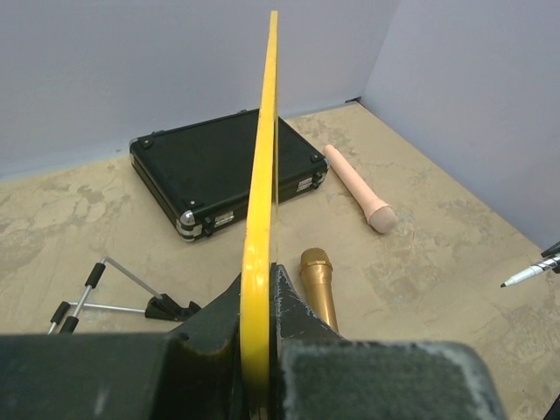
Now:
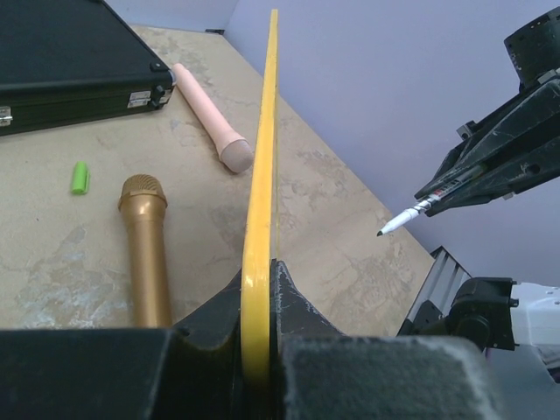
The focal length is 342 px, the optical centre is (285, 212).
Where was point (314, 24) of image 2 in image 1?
[445, 81]
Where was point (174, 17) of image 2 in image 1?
[320, 101]
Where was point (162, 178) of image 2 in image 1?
[326, 246]
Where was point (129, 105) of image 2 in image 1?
[298, 190]
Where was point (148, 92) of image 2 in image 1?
[310, 178]
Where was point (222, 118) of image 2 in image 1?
[367, 188]
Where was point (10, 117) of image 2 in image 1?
[232, 216]
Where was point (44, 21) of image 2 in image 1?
[243, 144]
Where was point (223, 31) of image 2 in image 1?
[360, 99]
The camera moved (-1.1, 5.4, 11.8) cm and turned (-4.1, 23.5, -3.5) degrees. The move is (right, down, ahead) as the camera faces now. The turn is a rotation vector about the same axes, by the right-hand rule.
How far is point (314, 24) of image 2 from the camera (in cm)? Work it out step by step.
In image 1: (445, 81)
Lens distortion: small
Corrected for the turn = (445, 81) rotated by (4.1, -23.5, 3.5) degrees = (304, 72)
Parallax in y = 72 − 24 = 48 px
Pixels from centre = 72 − 212 = -140 px
Depth = (focal length × move down − pixels from centre × move ahead) / parallax = (342 × 5.4 − (-140) × 11.8) / 48 = (1846.8 − (-1652)) / 48 = 3498.8 / 48 = 72.9 cm
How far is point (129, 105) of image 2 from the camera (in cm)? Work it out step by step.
In image 1: (298, 190)
Lens distortion: small
Corrected for the turn = (298, 190) rotated by (4.1, -23.5, 3.5) degrees = (153, 159)
Parallax in y = 159 − 105 = 54 px
Pixels from centre = 159 − 212 = -53 px
Depth = (focal length × move down − pixels from centre × move ahead) / parallax = (342 × 5.4 − (-53) × 11.8) / 54 = (1846.8 − (-625.4)) / 54 = 2472.2 / 54 = 45.8 cm
